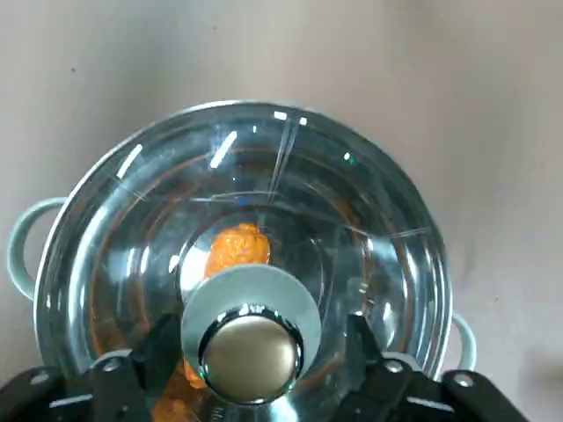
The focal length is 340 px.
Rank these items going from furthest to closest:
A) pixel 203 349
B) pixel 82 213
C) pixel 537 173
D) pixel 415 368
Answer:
pixel 537 173 > pixel 82 213 > pixel 203 349 > pixel 415 368

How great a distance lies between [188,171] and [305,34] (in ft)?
0.699

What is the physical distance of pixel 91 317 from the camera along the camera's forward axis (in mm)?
198

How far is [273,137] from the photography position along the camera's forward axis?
19.6 cm

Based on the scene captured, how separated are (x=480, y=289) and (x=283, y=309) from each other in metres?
0.282

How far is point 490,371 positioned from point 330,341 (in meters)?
0.220

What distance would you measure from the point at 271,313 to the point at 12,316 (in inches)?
12.13

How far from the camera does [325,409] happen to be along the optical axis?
207mm

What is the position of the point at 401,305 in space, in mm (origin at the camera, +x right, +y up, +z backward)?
(71, -54, -205)

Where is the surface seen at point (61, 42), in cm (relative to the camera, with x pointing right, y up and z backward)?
(-20.9, 16.3, -31.8)

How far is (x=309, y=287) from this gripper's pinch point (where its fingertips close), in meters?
0.097

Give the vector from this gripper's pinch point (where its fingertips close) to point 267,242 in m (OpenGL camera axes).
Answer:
(-0.003, 0.031, -0.094)

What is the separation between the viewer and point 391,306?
209 mm

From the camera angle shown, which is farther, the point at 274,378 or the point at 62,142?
the point at 62,142

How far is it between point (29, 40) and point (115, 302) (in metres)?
0.277

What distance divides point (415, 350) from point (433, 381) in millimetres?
111

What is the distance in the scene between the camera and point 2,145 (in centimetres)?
31.5

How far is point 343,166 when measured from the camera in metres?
0.200

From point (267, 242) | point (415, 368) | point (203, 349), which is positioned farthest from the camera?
point (267, 242)

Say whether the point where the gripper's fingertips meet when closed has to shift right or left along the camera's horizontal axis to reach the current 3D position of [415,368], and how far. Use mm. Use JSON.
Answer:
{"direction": "right", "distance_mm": 49}

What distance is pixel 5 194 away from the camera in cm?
31.5

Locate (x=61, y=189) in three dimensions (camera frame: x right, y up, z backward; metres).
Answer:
(-0.209, 0.025, -0.319)

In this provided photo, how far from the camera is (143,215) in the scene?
208 mm

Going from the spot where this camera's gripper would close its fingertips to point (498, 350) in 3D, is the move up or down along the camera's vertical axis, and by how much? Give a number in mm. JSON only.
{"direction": "down", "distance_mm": 85}

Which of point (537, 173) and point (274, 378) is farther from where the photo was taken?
point (537, 173)

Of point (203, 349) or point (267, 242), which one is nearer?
point (203, 349)

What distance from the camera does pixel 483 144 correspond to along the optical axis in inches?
13.48
